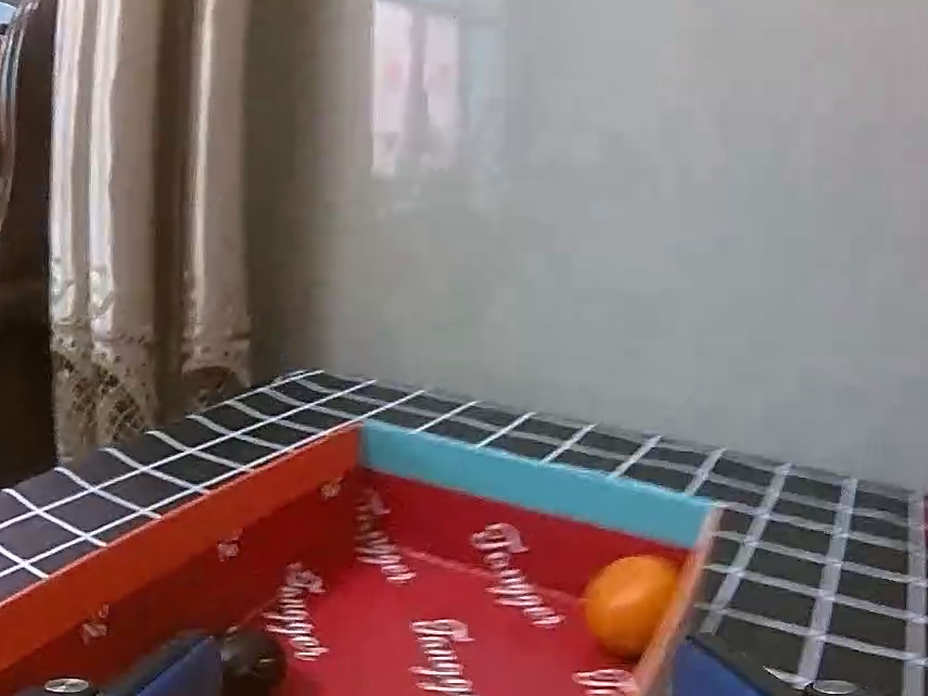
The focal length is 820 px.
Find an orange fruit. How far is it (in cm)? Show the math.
Position in the image: (627, 596)
Opposite edges: (600, 646), (651, 555)
Size in the image = √((651 - 600)² + (646 - 555)²) = 104 px
Physical size ≈ 3.8 cm
Distance = focal length · physical size / size in the image = 820 · 3.8 / 104 = 30.0 cm
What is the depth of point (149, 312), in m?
0.618
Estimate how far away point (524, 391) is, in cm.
61.2
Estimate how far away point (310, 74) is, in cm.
63.6
